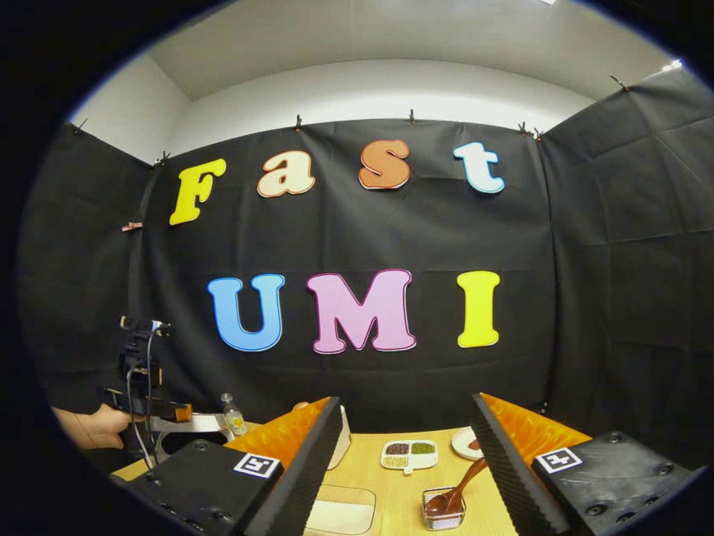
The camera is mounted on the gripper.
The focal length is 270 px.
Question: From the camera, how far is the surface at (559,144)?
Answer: 814 millimeters.

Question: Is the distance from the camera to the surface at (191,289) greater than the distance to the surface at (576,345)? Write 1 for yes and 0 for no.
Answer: 1

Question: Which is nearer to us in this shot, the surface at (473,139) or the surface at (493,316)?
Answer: The surface at (493,316).

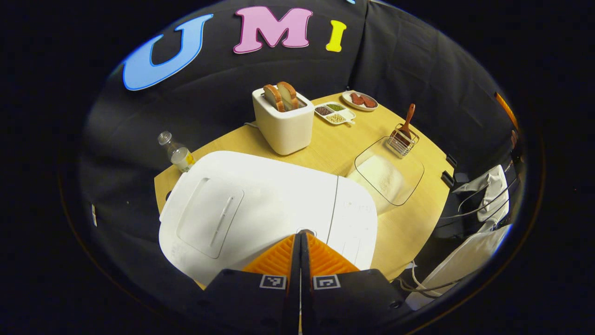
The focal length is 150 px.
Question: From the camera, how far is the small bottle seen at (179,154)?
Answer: 311 millimeters.

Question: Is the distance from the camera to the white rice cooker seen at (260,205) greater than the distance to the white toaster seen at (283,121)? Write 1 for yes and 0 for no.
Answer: 0

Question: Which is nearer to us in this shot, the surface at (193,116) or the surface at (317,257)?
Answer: The surface at (317,257).

